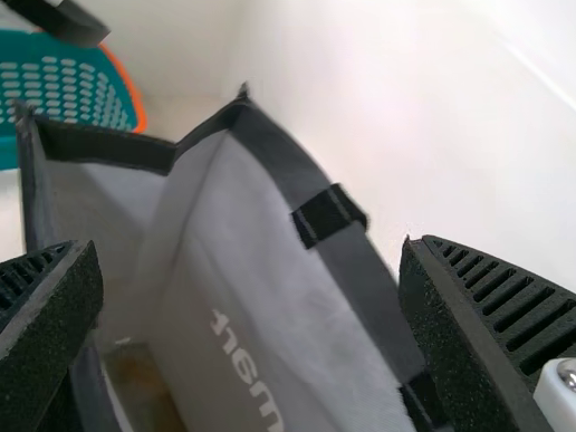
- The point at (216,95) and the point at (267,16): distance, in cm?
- 22.0 cm.
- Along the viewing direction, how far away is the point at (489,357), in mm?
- 72 mm.
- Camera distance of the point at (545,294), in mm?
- 84 mm.
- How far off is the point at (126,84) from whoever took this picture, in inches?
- 29.6 in.
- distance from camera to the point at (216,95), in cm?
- 101.6 cm.
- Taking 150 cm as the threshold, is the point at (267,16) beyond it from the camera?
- No.
